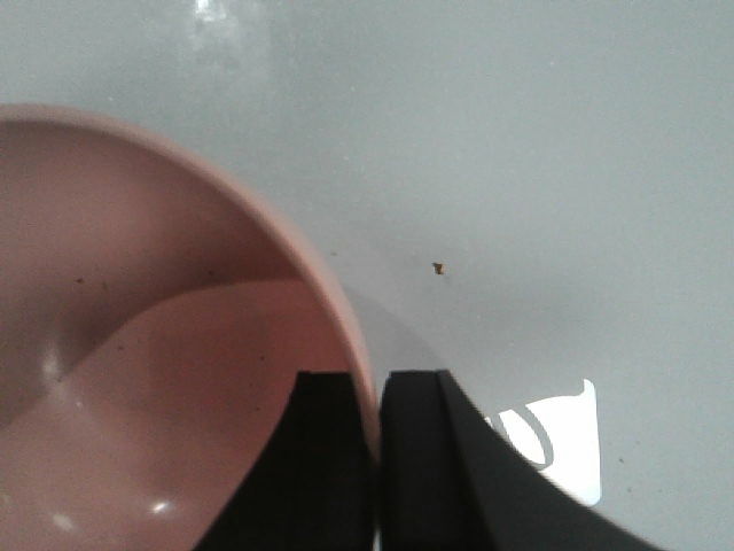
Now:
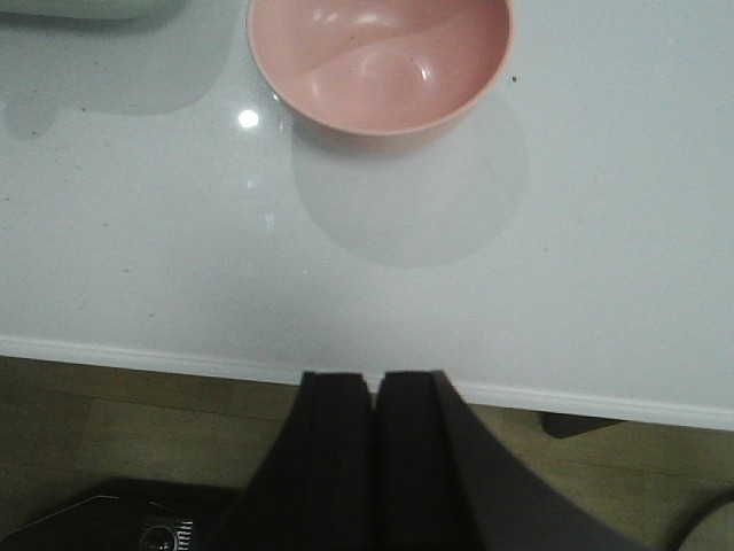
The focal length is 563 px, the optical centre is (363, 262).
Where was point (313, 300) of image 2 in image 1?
out of view
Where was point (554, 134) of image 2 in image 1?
[502, 371]
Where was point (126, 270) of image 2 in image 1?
out of view
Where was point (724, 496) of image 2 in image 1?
out of view
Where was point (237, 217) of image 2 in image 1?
out of view
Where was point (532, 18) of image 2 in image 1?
[427, 120]
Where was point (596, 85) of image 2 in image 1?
[569, 246]
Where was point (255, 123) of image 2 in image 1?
out of view
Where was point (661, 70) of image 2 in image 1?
[694, 182]
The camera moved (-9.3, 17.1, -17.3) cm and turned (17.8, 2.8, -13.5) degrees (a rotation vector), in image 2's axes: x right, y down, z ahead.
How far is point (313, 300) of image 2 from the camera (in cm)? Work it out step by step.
Match in image 1: out of view, so can't triangulate
Estimated depth ≈ 30.2 cm
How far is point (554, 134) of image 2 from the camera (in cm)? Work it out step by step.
Match in image 1: (502, 371)
Lens distortion: small
With the camera's turn undone = (502, 371) rotated by (-17.8, -2.8, 13.5) degrees = (434, 599)
Parallax in y = 599 − 134 = 465 px
Pixels from centre = 599 − 262 = 337 px
Depth = (focal length × move down − pixels from centre × move ahead) / parallax = (563 × 17.1 − 337 × (-17.3)) / 465 = (9627.3 − (-5830.1)) / 465 = 15457.4 / 465 = 33.2 cm
